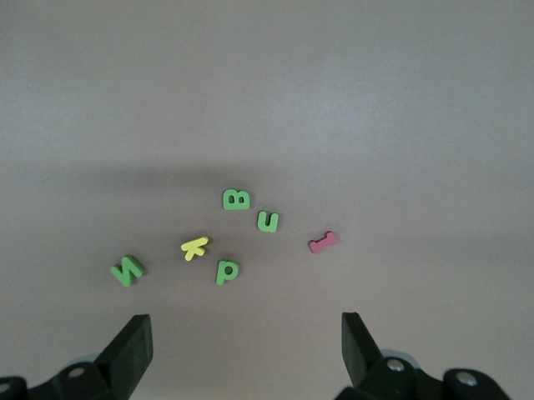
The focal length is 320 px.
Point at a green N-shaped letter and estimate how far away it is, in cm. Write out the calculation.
Pixel: (130, 268)
Opposite edges: (118, 279), (137, 261)
Size in the image = sqrt((137 - 118)**2 + (279 - 261)**2) = 26 px
Physical size ~ 3.4 cm
Depth = focal length * physical size / size in the image = 320 * 3.4 / 26 = 41.8 cm
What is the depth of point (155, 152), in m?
0.383
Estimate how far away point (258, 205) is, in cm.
39.3
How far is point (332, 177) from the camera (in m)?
0.385
